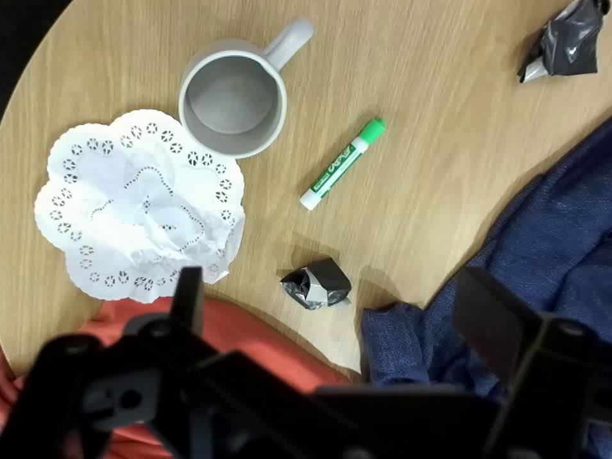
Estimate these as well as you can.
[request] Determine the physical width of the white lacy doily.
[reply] About 235 mm across.
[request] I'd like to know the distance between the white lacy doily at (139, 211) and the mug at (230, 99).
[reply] Looks like 154 mm.
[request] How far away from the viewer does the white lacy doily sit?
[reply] I'd estimate 507 mm.
